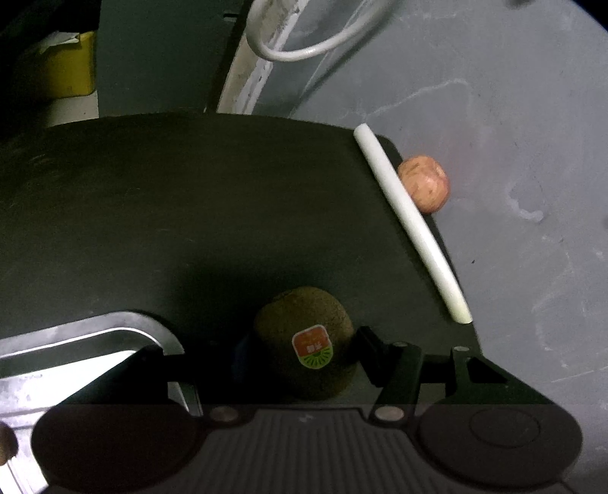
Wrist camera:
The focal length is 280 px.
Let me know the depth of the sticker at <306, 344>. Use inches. 5.0
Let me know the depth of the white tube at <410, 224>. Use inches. 11.1
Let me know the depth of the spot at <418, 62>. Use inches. 11.7
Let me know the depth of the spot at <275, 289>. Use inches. 8.0
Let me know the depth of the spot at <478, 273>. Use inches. 11.8
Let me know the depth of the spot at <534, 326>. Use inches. 9.4
